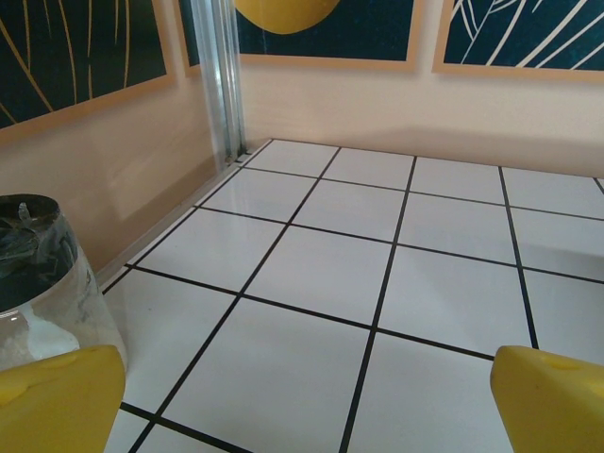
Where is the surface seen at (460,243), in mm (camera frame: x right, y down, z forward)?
(140, 13, 325)

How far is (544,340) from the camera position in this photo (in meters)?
0.238

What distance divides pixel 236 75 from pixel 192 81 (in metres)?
0.065

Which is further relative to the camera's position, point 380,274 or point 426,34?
point 426,34

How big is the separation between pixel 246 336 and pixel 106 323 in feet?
0.277

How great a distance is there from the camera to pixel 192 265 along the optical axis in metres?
0.306

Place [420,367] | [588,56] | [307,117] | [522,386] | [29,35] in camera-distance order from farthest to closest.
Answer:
1. [307,117]
2. [588,56]
3. [29,35]
4. [420,367]
5. [522,386]

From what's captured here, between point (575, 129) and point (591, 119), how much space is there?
0.016 metres

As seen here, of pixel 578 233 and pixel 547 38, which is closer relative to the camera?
pixel 578 233

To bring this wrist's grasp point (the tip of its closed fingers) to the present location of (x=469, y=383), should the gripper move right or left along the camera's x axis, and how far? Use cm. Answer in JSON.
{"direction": "right", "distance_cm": 9.6}

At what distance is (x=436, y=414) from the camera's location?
19.9 centimetres

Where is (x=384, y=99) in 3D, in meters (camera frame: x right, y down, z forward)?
(0.105, -0.160, 0.463)

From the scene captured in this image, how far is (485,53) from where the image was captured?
0.403 meters

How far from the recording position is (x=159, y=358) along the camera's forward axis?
0.231m

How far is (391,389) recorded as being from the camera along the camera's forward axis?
21.2cm

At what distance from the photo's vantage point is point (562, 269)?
294mm

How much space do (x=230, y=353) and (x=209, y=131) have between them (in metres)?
0.361

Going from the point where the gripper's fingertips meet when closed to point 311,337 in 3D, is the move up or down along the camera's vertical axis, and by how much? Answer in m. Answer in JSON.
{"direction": "down", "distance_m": 0.037}

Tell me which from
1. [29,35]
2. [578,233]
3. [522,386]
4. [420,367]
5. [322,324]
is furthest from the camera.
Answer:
[578,233]

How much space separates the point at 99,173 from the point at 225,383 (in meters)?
0.249

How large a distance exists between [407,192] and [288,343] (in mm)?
234

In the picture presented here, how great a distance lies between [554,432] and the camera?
7.2 cm

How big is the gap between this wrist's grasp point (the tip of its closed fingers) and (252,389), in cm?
13.5

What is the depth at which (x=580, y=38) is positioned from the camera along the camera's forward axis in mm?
370

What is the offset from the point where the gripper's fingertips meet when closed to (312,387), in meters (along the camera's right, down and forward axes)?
(0.006, 0.057, 0.120)

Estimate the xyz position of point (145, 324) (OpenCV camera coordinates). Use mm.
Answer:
(-106, 65, 254)

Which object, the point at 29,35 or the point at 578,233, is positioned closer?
the point at 29,35
